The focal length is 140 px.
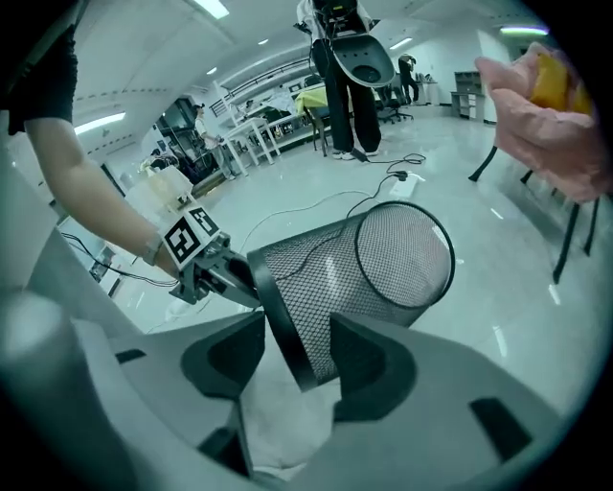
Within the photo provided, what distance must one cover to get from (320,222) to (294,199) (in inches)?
13.05

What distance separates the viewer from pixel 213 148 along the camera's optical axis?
221.0cm

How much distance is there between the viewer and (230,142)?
191.2 centimetres

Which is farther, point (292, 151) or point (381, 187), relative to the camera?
point (292, 151)

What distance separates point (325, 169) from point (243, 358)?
126.2cm

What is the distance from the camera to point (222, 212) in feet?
4.312

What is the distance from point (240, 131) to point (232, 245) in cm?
208.1

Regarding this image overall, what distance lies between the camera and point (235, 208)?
1232 millimetres

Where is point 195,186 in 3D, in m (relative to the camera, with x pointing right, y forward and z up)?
(-3.110, 3.666, 1.756)

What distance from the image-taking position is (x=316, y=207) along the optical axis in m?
0.723

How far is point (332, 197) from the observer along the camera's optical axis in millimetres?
739

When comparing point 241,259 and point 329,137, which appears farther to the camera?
point 329,137

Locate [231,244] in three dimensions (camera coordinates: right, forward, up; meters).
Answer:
(-0.394, 0.800, 0.003)

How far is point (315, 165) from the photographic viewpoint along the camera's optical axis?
1.264 m

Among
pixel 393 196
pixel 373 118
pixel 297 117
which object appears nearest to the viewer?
pixel 393 196

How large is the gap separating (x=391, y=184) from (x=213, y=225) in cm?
78.5

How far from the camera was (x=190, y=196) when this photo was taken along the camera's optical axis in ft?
6.092

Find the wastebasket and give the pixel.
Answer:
[364, 268]
